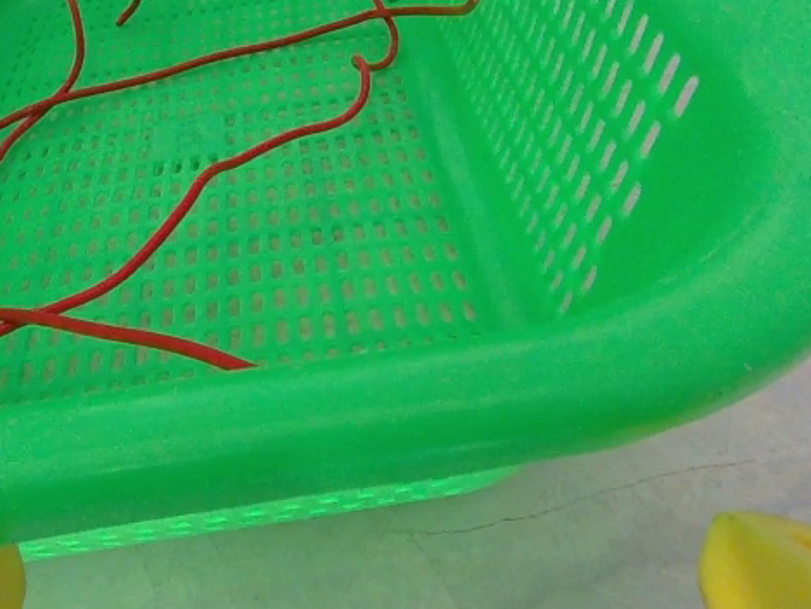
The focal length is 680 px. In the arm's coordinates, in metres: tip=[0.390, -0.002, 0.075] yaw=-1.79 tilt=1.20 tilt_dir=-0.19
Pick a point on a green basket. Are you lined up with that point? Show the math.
Green basket: at (607, 199)
Going straight down, the gripper lands at: (359, 552)
Error right in the image: about 0.055 m
Error up in the image: about 0.079 m
Image right, in the arm's axes = (cos(yaw), sin(yaw)) = (cos(-1.79), sin(-1.79)) = (-0.217, -0.976)
Image up, in the arm's axes = (-sin(yaw), cos(yaw)) = (0.976, -0.217)
Move = error right * image right + error up * image up = 0.055 * (-0.217, -0.976) + 0.079 * (0.976, -0.217) = (0.065, -0.071) m
Goal = tip + move = (0.390, -0.002) + (0.065, -0.071) = (0.455, -0.073) m
Length of the move = sqrt(0.065^2 + (-0.071)^2) = 0.096 m
Lined up (within 0.02 m)? 0.096 >= 0.02, so no
